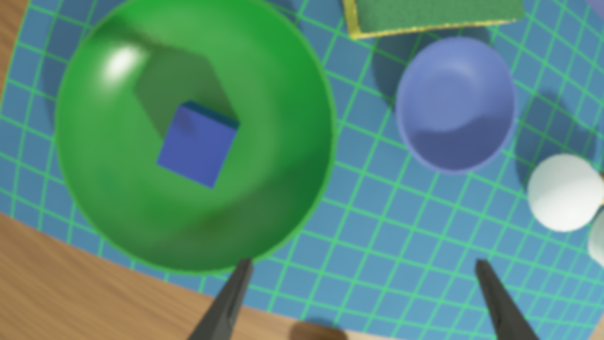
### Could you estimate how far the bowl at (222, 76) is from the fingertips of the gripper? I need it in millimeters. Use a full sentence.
Right now, the bowl at (222, 76) is 139 millimeters from the gripper tips.

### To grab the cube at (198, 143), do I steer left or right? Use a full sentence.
To grasp the cube at (198, 143), the jaws have to slide left.

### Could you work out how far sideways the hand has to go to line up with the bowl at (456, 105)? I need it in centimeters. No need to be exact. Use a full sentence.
Lining my fingers up with the bowl at (456, 105) takes a sideways move of 6 centimeters to the right.

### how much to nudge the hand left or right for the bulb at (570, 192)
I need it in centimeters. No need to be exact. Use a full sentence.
The TCP must translate sideways to align with the bulb at (570, 192), by 14 centimeters to the right.

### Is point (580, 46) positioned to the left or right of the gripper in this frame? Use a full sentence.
In this image, point (580, 46) sits on the gripper's right.

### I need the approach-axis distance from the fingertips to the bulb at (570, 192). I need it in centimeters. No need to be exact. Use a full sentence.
The remaining forward travel before the fingers are even with the bulb at (570, 192) is 8 centimeters.

